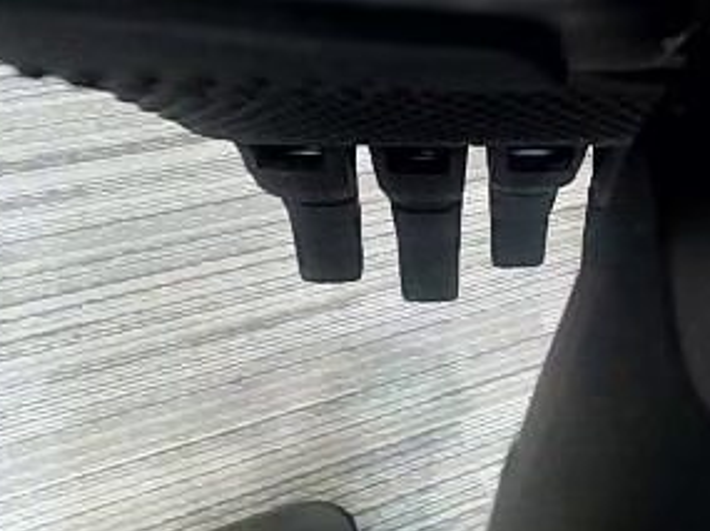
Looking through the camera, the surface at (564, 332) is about 7.3 centimetres away.
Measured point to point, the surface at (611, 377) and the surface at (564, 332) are 1.2 centimetres apart.
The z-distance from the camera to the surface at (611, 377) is 6.2 centimetres.
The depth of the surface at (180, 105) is 8.2 centimetres.
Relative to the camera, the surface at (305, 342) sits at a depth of 59.3 centimetres.
